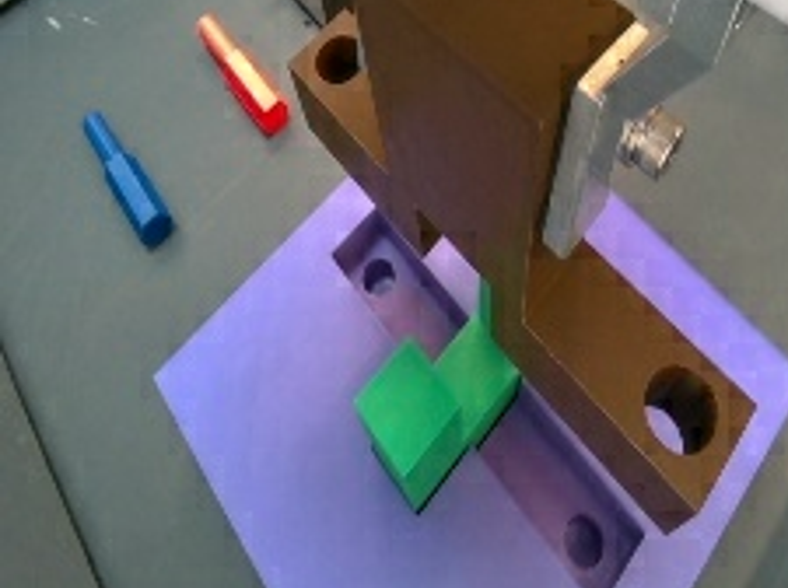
the green block near (411, 418) z distance from camera	210 millimeters.
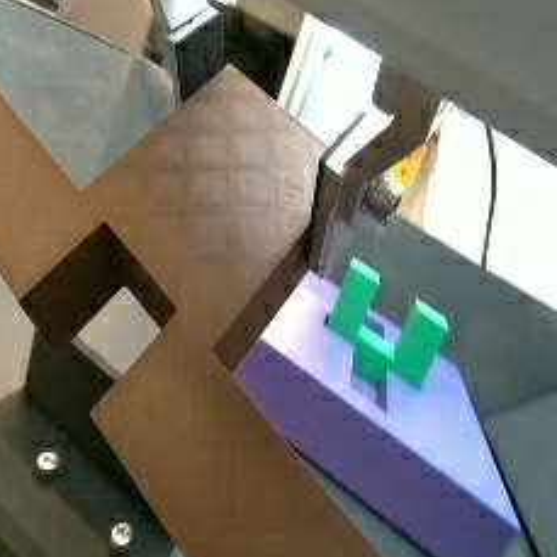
the green block near (361, 283) z distance from camera	376 millimeters.
